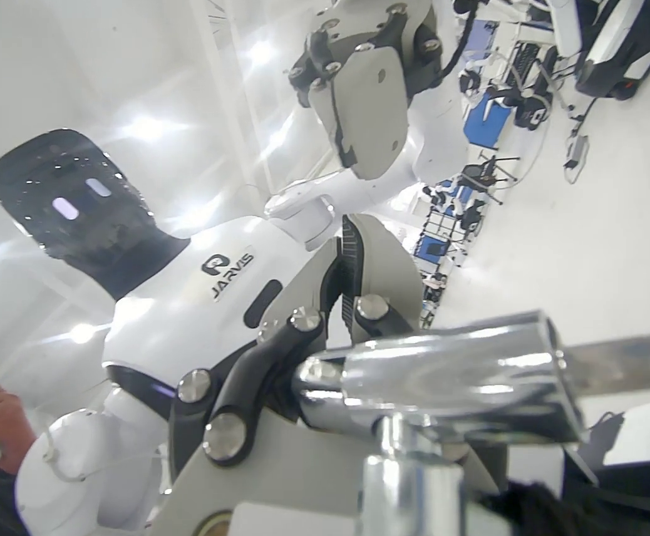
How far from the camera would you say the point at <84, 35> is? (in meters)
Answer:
2.33 m
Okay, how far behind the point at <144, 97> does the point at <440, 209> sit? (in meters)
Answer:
1.91 m
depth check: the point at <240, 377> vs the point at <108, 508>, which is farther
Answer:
the point at <108, 508>
